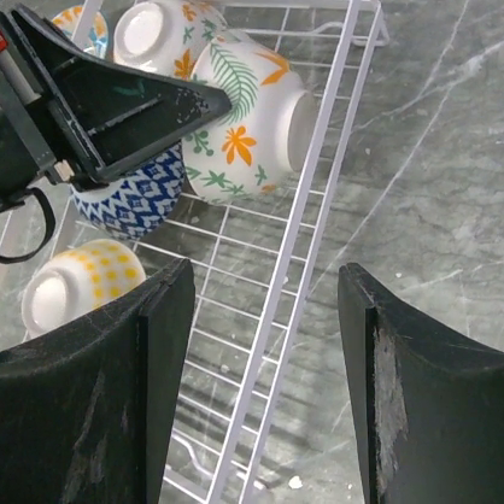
[request] Should a planner that only sees the left half of the picture be able to grasp the blue-and-white bowl seen at (134, 205)?
[reply] Yes.
[request] After a top-bottom mirror of this image, would the yellow sun-patterned bowl seen at (94, 274) sit in the left or right half?
[reply] Left.
